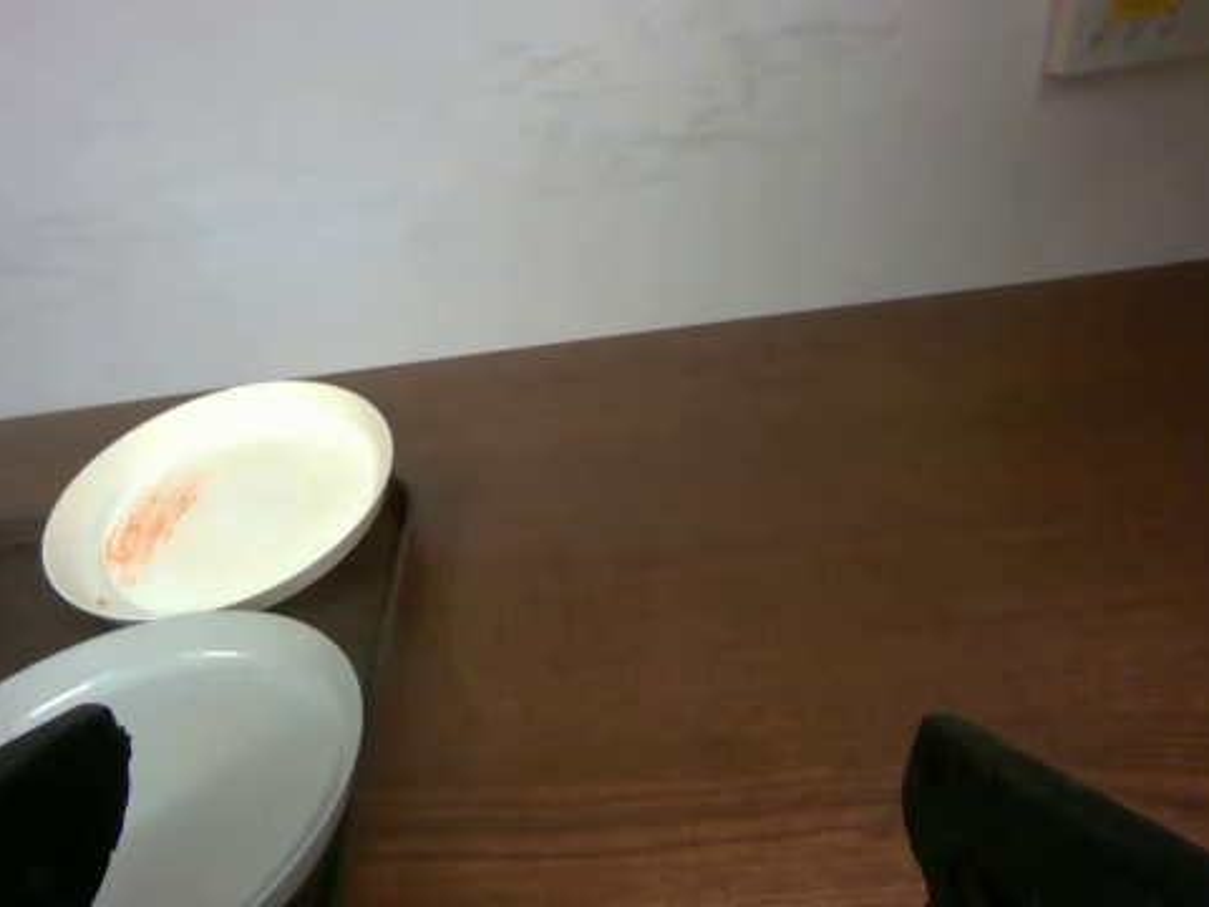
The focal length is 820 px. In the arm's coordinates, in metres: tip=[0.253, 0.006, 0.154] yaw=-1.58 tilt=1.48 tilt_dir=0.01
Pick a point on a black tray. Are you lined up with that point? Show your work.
Black tray: at (6, 621)
Going straight down, the gripper lands: below the picture
Offset right in the picture ≈ -0.288 m
Offset up in the picture ≈ 0.245 m
Picture right, in the arm's axes = (cos(yaw), sin(yaw)) = (cos(-1.58), sin(-1.58)) = (-0.009, -1.000)
Picture up, in the arm's axes = (-sin(yaw), cos(yaw)) = (1.000, -0.009)
Move = offset right * picture right + offset up * picture up = -0.288 * (-0.009, -1.000) + 0.245 * (1.000, -0.009) = (0.248, 0.286) m
Target = tip + move = (0.253, 0.006) + (0.248, 0.286) = (0.501, 0.292) m
Length of the move = sqrt(0.248^2 + 0.286^2) = 0.379 m
Lined up (within 0.02 m)? 0.379 >= 0.02, so no
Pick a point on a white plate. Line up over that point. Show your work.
White plate: at (220, 505)
Going straight down, the gripper lands: below the picture
Offset right in the picture ≈ -0.192 m
Offset up in the picture ≈ 0.313 m
Picture right, in the arm's axes = (cos(yaw), sin(yaw)) = (cos(-1.58), sin(-1.58)) = (-0.009, -1.000)
Picture up, in the arm's axes = (-sin(yaw), cos(yaw)) = (1.000, -0.009)
Move = offset right * picture right + offset up * picture up = -0.192 * (-0.009, -1.000) + 0.313 * (1.000, -0.009) = (0.315, 0.189) m
Target = tip + move = (0.253, 0.006) + (0.315, 0.189) = (0.568, 0.195) m
Length of the move = sqrt(0.315^2 + 0.189^2) = 0.367 m
Lined up to begin with (within 0.02 m)? 0.367 >= 0.02, so no
